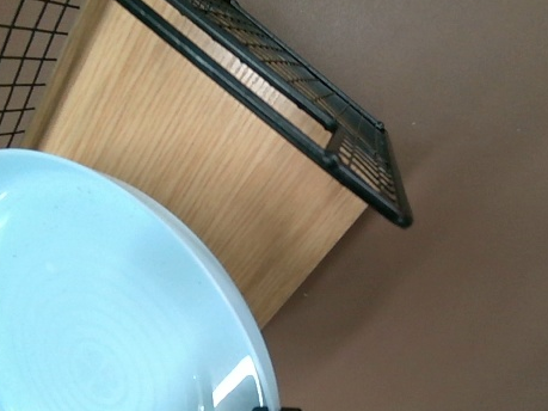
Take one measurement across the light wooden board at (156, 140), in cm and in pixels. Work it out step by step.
Physical size ≈ 15.3 cm
Edge pixels: (58, 64), (315, 264)
Apparent size = sqrt((315 - 58)^2 + (264 - 64)^2) = 326 px
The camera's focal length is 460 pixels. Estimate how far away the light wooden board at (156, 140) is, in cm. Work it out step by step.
Distance from the camera = focal length * physical size / apparent size = 460 * 15.3 / 326 = 21.6 cm
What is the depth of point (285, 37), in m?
0.34
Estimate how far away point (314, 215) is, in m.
0.23
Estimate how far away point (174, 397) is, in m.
0.19
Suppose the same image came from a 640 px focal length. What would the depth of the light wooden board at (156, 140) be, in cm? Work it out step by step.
Distance from the camera = focal length * physical size / apparent size = 640 * 15.3 / 326 = 30.0 cm
